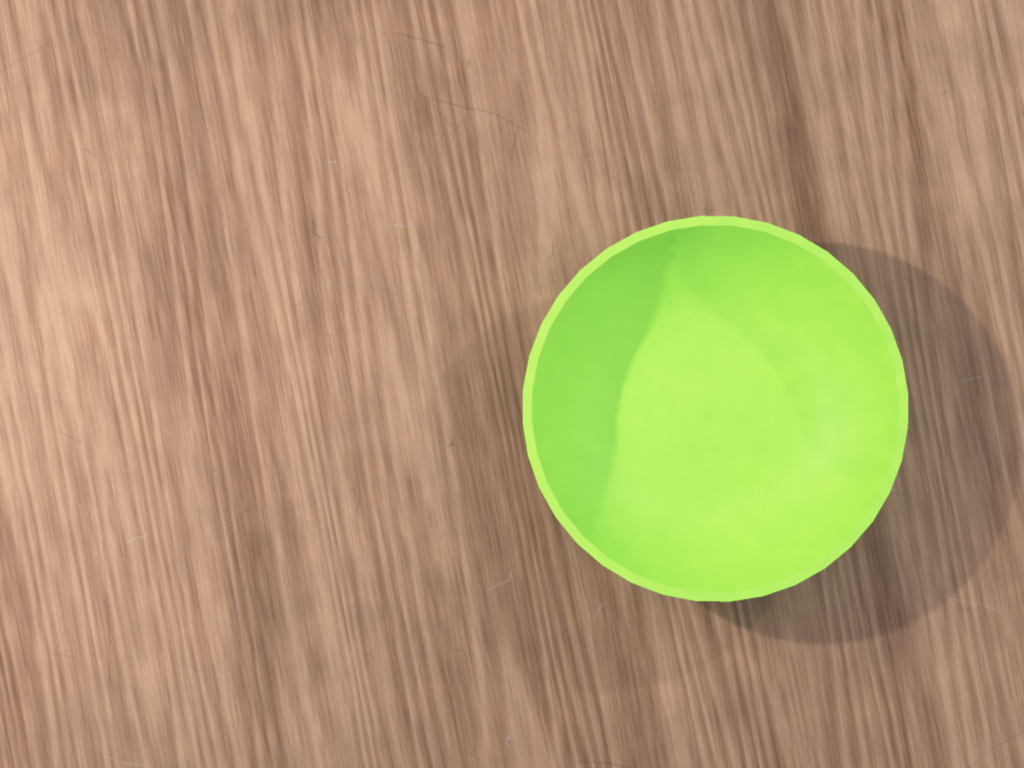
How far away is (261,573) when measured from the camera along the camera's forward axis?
2.608 ft

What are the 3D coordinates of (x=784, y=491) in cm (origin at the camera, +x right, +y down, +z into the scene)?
(9.3, 3.6, 79.0)

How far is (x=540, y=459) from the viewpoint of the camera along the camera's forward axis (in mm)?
767

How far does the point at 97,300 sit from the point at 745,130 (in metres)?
0.230

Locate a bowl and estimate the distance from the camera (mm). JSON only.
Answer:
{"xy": [715, 408], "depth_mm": 793}

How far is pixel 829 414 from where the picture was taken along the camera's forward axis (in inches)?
31.08

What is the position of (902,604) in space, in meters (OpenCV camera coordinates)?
(0.133, 0.075, 0.795)

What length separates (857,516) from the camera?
2.521 ft

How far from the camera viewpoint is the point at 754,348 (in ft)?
2.604

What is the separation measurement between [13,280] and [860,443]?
0.964 ft

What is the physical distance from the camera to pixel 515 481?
0.796 m

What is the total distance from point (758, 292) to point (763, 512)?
75 millimetres

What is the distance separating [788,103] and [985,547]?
0.166 m

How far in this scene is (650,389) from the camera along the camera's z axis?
0.793 m

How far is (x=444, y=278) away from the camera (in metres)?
0.798
